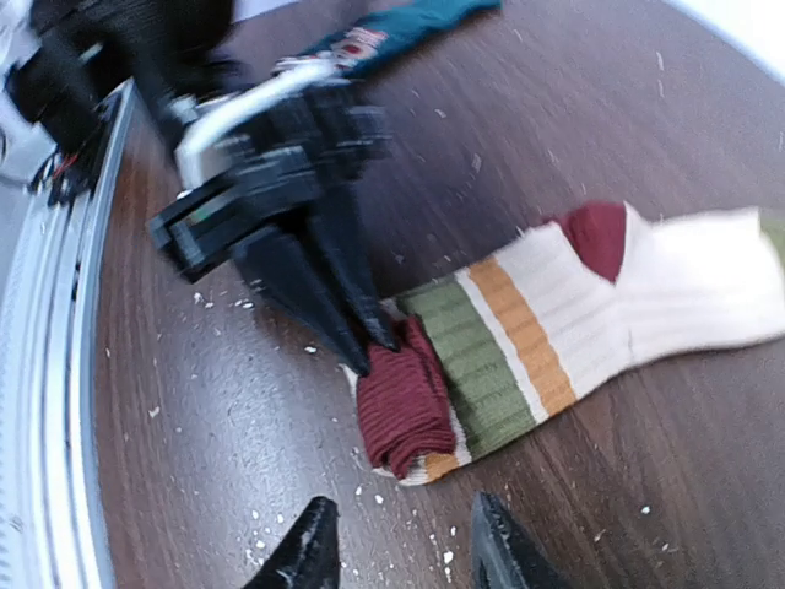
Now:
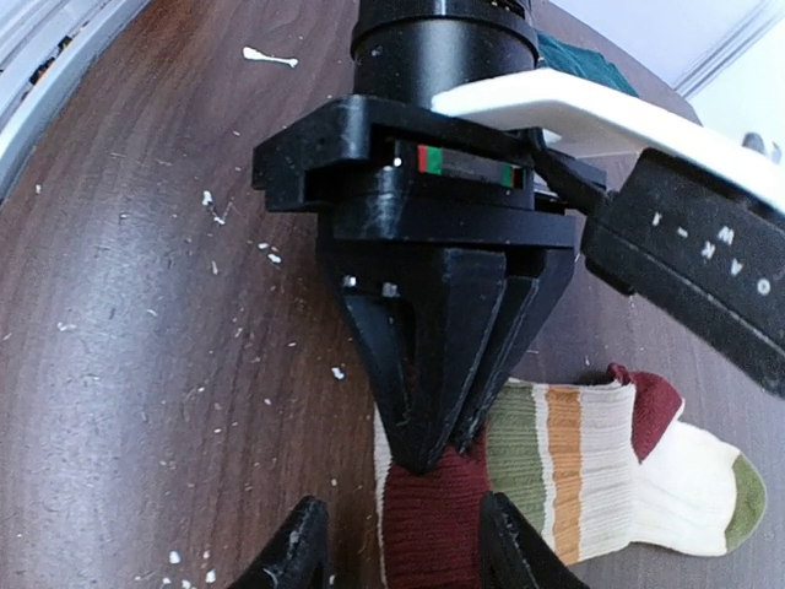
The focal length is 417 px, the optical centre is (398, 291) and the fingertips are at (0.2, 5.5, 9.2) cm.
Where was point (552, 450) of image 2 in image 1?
[497, 314]
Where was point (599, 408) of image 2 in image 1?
[519, 260]
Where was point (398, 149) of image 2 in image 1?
[179, 226]
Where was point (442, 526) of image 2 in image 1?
[393, 395]
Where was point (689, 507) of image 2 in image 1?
[715, 294]
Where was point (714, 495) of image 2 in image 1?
[746, 269]
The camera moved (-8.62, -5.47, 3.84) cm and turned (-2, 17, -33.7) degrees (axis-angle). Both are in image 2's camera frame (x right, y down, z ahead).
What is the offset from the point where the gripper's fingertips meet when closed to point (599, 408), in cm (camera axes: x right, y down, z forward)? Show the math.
In image 1: (519, 260)
Lens distortion: too large to triangulate
Depth ≈ 16.8 cm
Right of the camera ≈ 9.1 cm
Down from the camera ≈ 5.2 cm
From the fingertips = (right, down, depth) - fingertips = (9.1, 5.2, 16.8) - (0.2, 5.5, 9.2) = (8.9, -0.3, 7.6) cm
Would the fingertips close on that exact spot? no
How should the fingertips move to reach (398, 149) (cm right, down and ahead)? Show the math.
In image 1: (179, 226)
Lens distortion: too large to triangulate
Depth ≈ 7.8 cm
Right of the camera ≈ 0.0 cm
Down from the camera ≈ -2.8 cm
From the fingertips = (right, down, depth) - fingertips = (0.0, -2.8, 7.8) - (0.2, 5.5, 9.2) = (-0.2, -8.3, -1.4) cm
Would the fingertips close on that exact spot? no
